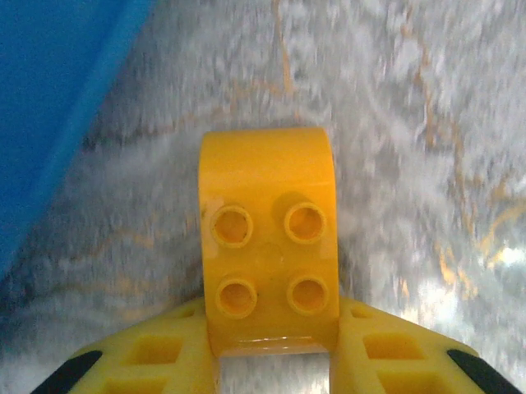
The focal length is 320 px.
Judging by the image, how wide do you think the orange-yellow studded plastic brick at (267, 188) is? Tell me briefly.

About 3.0 centimetres, judging by the image.

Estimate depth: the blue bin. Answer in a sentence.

The camera is 8.6 centimetres from the blue bin.

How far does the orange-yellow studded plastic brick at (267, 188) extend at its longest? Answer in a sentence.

It measures roughly 5.4 centimetres.

